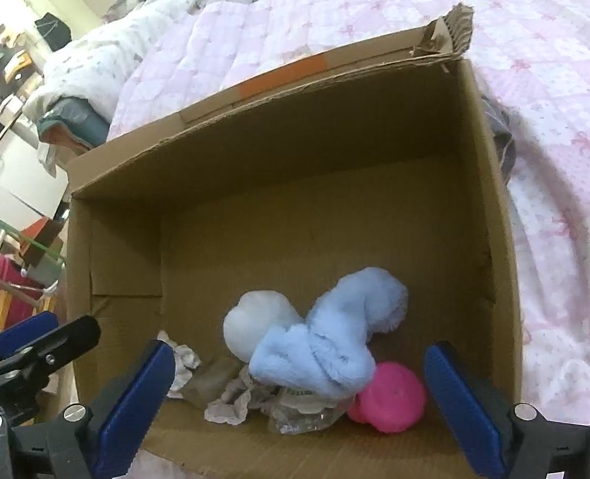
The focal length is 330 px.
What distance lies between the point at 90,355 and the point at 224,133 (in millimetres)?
201

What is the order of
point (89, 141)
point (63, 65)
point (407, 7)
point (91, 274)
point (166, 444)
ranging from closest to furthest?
point (166, 444)
point (91, 274)
point (407, 7)
point (89, 141)
point (63, 65)

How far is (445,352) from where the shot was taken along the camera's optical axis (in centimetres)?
9.4

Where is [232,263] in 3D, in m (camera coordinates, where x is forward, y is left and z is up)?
(0.263, 0.051, -0.019)

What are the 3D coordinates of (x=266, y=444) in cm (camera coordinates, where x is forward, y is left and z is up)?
(16.9, 1.8, -12.3)

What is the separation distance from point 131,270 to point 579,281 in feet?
1.189

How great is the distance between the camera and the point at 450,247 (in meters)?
0.191

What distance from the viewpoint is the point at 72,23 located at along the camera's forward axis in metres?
2.166

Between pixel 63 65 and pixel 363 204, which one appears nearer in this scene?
pixel 363 204

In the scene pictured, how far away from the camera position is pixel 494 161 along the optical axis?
0.318 ft

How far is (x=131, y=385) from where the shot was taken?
7.9cm

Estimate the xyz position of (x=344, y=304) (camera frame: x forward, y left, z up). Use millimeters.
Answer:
(156, -24, -32)

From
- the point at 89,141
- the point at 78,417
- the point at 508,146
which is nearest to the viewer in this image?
the point at 78,417

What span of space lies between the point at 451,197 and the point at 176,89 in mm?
527

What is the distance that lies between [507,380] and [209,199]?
9.91 inches

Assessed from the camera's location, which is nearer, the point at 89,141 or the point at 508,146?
the point at 508,146

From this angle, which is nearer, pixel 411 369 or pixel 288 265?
pixel 411 369

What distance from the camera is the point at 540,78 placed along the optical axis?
0.778 ft

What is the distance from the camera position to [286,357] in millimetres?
148

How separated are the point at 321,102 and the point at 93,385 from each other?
25.8cm

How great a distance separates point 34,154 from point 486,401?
303.4 centimetres

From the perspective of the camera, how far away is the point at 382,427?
161mm

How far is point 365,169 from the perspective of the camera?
0.728ft
